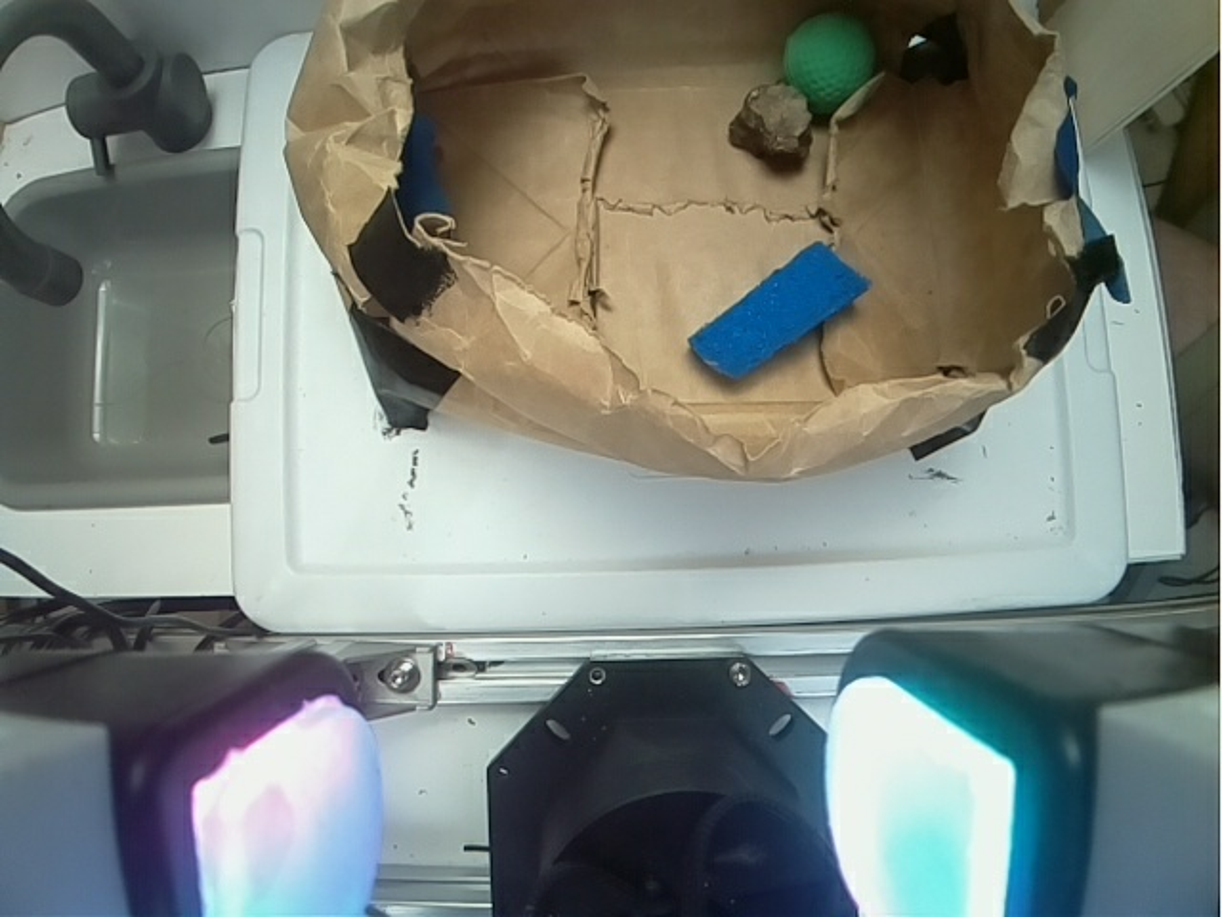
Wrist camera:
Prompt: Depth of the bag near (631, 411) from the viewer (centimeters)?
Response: Somewhere near 16.4 centimeters.

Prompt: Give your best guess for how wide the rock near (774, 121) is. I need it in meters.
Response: Close to 0.032 meters.

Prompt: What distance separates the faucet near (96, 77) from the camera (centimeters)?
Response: That's 27.4 centimeters.

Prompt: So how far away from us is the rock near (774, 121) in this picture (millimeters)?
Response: 267 millimeters from the camera.

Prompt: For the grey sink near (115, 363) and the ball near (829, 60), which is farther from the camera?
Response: The grey sink is deeper.

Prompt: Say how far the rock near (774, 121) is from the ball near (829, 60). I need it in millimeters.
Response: Straight line: 37 millimeters.

